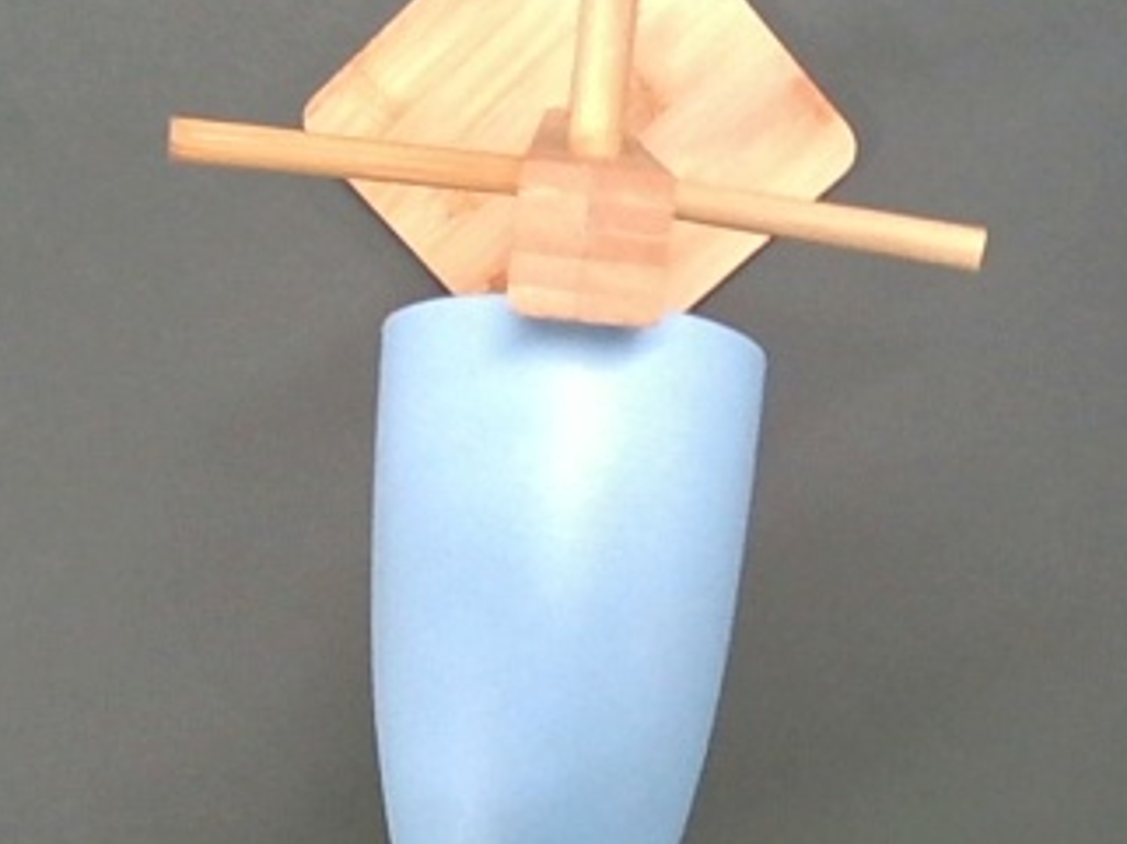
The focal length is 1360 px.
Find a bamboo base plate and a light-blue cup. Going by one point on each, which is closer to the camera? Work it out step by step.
Bamboo base plate: pixel (463, 71), depth ≈ 52.9 cm
Light-blue cup: pixel (565, 467), depth ≈ 24.3 cm
Comparison: 24.3 < 52.9
Closer to the camera: light-blue cup
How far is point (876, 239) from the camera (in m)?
0.31
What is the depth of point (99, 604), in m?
0.60
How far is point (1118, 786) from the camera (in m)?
0.62
